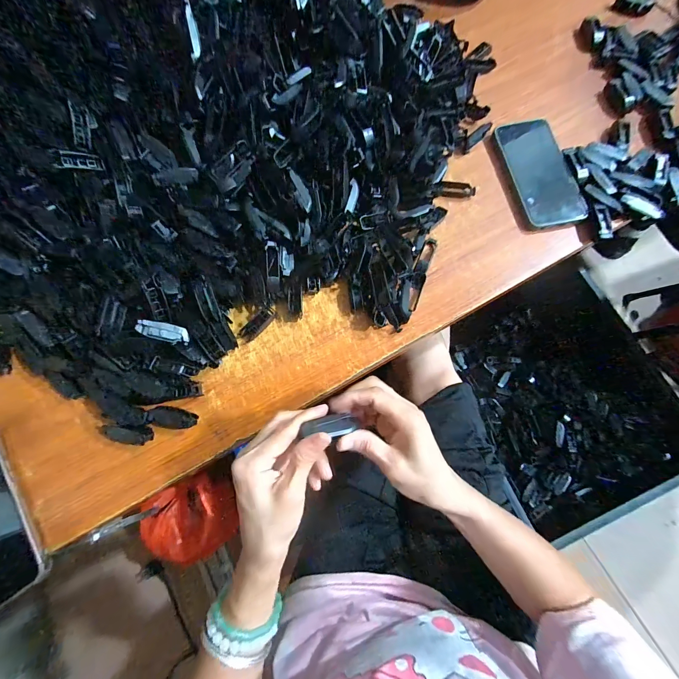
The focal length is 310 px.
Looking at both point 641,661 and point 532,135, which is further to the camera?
point 532,135

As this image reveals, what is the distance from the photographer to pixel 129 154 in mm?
359

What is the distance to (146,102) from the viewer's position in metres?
0.363

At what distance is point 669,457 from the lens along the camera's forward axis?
599 mm

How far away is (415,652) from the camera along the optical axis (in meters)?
0.254

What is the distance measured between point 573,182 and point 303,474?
1.581 feet

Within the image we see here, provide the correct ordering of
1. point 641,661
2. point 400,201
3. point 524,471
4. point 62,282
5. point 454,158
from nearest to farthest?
1. point 641,661
2. point 62,282
3. point 400,201
4. point 454,158
5. point 524,471

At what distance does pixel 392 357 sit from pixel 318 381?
0.090 m

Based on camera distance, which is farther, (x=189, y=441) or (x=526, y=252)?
(x=526, y=252)

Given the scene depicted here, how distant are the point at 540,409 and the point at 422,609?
513 mm

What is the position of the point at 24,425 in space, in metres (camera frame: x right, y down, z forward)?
(-0.348, 0.095, 0.337)

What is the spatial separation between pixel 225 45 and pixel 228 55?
0.012m

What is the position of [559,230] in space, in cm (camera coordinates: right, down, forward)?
(28.1, -13.9, 39.1)

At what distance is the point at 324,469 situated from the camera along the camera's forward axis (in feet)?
0.845

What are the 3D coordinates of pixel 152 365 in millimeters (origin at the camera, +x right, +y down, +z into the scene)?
(-200, 28, 327)

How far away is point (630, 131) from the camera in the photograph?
42.2 cm

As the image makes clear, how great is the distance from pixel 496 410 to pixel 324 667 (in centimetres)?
58.1

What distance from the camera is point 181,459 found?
32.5cm

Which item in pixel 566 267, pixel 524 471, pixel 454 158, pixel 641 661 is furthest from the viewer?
pixel 566 267

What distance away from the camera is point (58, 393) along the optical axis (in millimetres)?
348

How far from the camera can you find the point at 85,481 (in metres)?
0.323

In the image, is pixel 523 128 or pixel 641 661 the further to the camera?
pixel 523 128

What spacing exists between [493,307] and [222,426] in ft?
2.365
